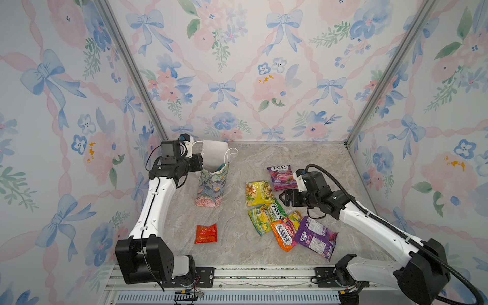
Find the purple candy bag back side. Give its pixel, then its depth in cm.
(310, 234), 82.8 cm
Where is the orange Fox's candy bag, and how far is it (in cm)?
(285, 234), 83.9 cm
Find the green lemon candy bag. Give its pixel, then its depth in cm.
(262, 218), 88.2 cm
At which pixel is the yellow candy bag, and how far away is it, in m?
(258, 193), 0.969 m
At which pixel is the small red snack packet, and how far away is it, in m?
(204, 234), 0.844 m
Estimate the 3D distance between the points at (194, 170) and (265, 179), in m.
0.455
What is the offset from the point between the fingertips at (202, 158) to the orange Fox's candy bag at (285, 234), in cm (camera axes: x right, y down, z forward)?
36.6, 33.6, 1.6
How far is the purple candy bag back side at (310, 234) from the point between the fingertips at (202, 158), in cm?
57.7
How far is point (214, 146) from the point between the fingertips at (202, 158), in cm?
10.2
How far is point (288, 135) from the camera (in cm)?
124.0
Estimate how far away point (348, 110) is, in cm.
108.6
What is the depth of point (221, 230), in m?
0.877
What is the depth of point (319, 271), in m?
0.763
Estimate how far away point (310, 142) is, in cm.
126.6
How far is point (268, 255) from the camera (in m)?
0.810
